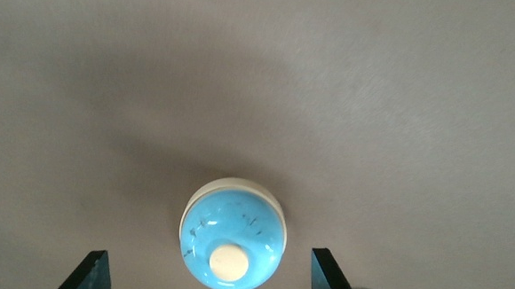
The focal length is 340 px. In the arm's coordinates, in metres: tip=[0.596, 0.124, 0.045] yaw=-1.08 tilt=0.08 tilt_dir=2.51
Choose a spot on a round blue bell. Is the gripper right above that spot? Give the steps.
Round blue bell: pixel (233, 235)
Spot straight below the gripper: (212, 247)
Offset right in the picture ≈ 0.010 m
Offset up in the picture ≈ 0.006 m
Picture right, in the arm's axes = (cos(yaw), sin(yaw)) = (cos(-1.08), sin(-1.08)) = (0.471, -0.882)
Picture up, in the arm's axes = (-sin(yaw), cos(yaw)) = (0.882, 0.471)
Move = offset right × picture right + offset up × picture up = 0.010 × (0.471, -0.882) + 0.006 × (0.882, 0.471) = (0.010, -0.006) m
Target = tip + move = (0.596, 0.124) + (0.010, -0.006) = (0.606, 0.118) m
Distance to move = √(0.010² + (-0.006)²) = 0.012 m
Lined up (within 0.02 m)? 0.012 < 0.02, so yes
